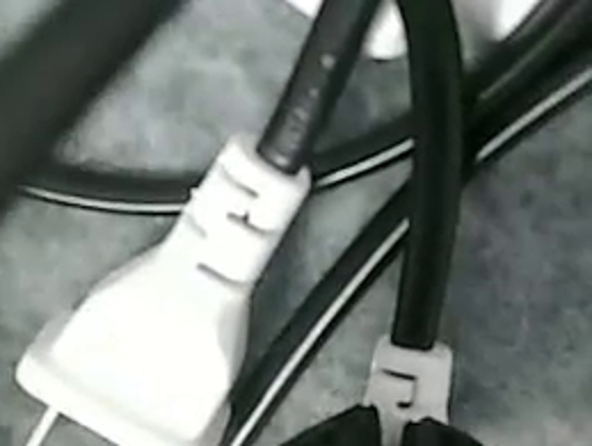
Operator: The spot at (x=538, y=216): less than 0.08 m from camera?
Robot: Nope.
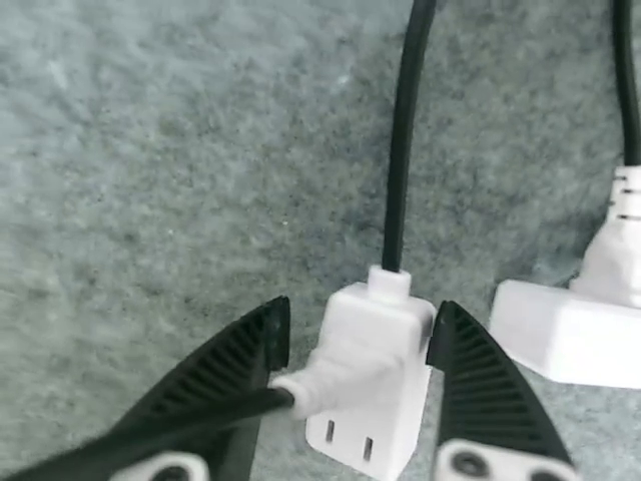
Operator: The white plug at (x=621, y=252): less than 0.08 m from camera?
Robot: Nope.
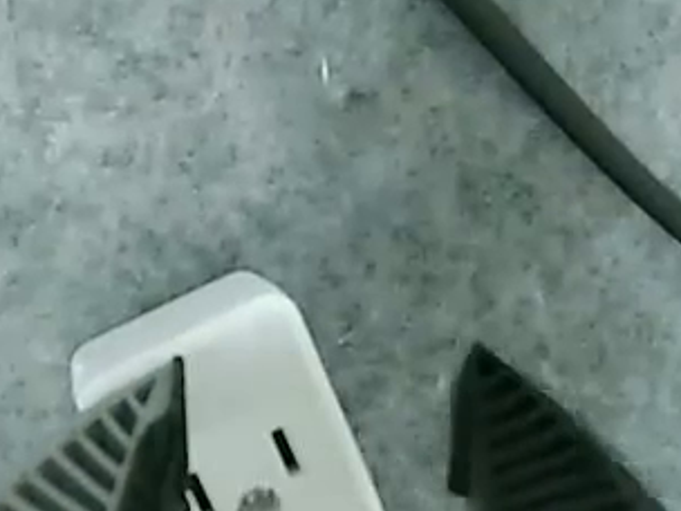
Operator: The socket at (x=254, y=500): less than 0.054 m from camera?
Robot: Nope.
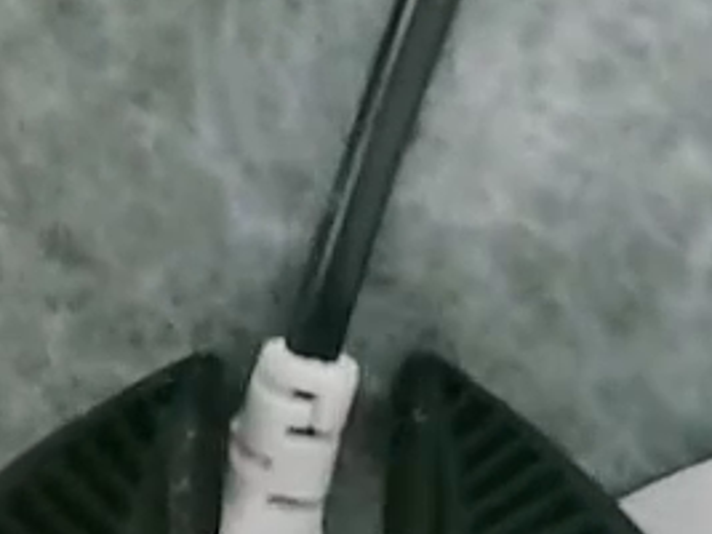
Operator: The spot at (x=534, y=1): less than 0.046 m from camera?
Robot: Nope.
